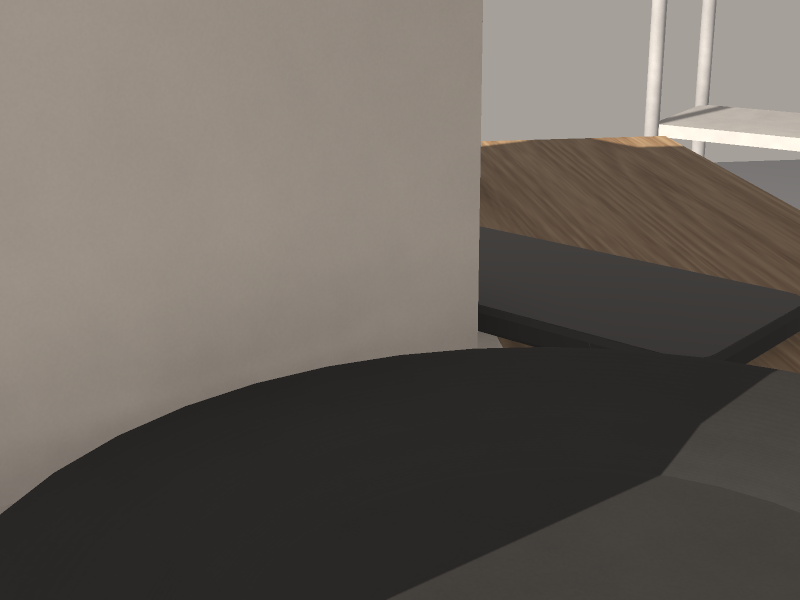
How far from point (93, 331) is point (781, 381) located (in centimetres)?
15.8

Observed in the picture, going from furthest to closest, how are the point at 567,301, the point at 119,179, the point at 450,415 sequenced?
the point at 567,301 → the point at 450,415 → the point at 119,179

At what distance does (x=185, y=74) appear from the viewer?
252mm

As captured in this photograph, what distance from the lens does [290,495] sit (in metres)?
0.239

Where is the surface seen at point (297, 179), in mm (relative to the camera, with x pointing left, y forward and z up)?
(24, 277, 28)

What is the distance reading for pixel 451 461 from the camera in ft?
0.842

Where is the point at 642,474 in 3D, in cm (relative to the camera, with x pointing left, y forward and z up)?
(-5.2, 25.3, -3.8)

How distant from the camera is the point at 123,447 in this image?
0.804ft

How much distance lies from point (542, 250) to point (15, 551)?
0.774 ft

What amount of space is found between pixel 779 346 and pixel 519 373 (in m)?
0.098

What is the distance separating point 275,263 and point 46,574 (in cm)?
10.0

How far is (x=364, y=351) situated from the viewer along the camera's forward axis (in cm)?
30.4

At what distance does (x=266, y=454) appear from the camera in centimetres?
24.9

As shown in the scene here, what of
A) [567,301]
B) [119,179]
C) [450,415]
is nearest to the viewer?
[119,179]

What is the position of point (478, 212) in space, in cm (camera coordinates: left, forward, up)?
(-2.1, 31.7, 2.4)

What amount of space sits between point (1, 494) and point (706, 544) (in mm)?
145

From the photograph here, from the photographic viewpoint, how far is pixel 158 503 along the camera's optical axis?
0.228 metres

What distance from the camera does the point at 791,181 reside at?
15.069 ft

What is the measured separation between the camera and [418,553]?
0.223m

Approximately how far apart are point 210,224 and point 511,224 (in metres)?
0.225

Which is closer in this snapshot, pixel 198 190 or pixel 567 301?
pixel 198 190
